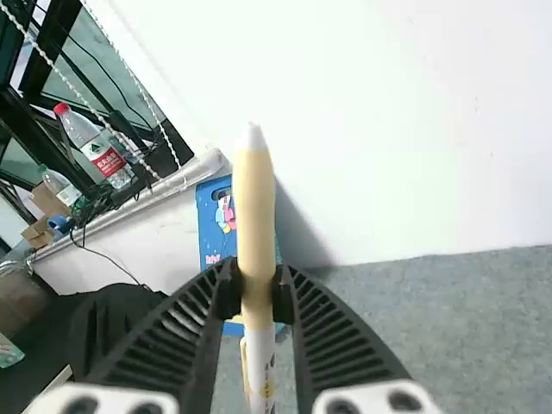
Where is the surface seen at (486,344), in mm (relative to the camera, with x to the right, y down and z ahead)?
(208, 137, 379)

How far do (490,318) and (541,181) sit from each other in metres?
0.157

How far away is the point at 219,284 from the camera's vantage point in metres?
0.115

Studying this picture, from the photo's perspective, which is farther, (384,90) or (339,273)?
(339,273)

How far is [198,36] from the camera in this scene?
0.546 m

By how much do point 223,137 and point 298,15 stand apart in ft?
0.821

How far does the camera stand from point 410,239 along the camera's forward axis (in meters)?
0.559

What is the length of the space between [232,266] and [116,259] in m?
1.154

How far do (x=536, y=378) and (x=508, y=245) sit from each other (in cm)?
18.6

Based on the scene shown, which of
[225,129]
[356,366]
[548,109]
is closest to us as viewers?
[356,366]

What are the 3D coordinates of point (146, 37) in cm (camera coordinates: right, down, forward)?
(-19.1, -25.2, 60.1)

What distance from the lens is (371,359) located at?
0.280 feet

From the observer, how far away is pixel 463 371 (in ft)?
1.226

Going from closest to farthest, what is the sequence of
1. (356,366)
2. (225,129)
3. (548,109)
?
(356,366) < (548,109) < (225,129)

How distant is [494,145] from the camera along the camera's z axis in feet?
1.404

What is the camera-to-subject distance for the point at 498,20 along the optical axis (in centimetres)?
35.8

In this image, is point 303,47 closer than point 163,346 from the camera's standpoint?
No

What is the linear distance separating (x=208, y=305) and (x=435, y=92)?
0.404 metres

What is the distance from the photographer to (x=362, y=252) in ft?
2.044

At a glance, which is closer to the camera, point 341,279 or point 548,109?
point 548,109

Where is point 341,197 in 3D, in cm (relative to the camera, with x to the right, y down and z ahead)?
(10.6, -0.8, 58.8)

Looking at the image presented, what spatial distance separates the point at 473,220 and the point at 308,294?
17.71 inches

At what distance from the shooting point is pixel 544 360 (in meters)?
0.332
